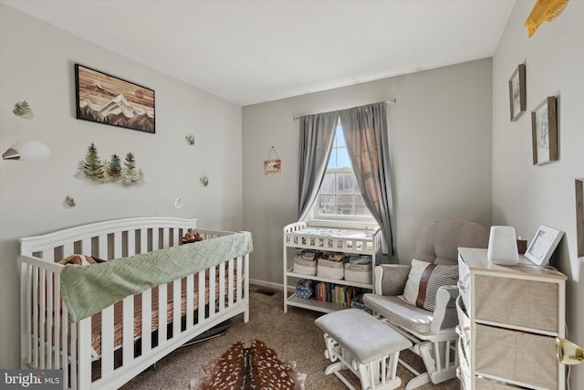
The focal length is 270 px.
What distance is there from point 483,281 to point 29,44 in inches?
116

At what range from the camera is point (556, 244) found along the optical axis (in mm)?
1100

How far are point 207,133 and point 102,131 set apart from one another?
1115 mm

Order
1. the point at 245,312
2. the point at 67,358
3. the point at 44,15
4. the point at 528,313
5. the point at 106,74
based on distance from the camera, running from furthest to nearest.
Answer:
the point at 245,312 > the point at 106,74 > the point at 44,15 > the point at 67,358 > the point at 528,313

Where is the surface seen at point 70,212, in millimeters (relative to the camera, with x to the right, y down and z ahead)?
(-1625, 127, 1962)

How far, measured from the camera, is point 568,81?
1.02 metres

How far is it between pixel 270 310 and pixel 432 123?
2447 millimetres

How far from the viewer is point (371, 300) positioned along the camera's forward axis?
2.07 metres

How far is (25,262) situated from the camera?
166 centimetres

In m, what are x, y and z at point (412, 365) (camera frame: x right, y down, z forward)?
(0.85, 1.20, 1.88)

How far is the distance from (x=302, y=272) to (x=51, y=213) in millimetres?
2089

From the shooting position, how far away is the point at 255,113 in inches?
137

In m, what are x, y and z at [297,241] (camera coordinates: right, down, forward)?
(0.06, 0.48, 2.73)

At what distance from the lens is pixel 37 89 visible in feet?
5.89

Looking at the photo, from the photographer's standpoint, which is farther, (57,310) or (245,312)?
(245,312)

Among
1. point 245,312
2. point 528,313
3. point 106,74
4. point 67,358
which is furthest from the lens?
point 245,312

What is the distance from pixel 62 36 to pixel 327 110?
2329 millimetres

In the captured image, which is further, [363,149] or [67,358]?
[363,149]

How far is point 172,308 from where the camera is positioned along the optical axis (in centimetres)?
190

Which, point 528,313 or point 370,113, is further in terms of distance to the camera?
point 370,113

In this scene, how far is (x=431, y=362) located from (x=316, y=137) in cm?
225

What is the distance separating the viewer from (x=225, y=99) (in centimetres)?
333

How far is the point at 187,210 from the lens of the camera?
9.39ft
